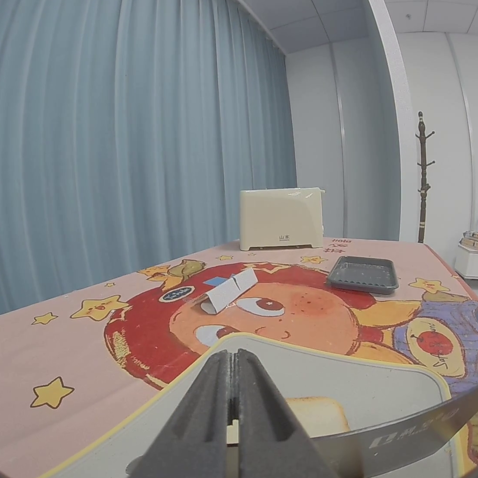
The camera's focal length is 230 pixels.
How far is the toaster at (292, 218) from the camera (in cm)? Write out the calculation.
Physical size ~ 22.2 cm
Opposite edges: (239, 220), (322, 217)
Size in pixels = sqrt((322 - 239)**2 + (220 - 217)**2) = 83 px
Depth = focal length * physical size / size in pixels = 230 * 22.2 / 83 = 61.5 cm
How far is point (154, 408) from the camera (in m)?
0.128
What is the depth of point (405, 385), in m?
0.120
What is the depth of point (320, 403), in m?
0.114
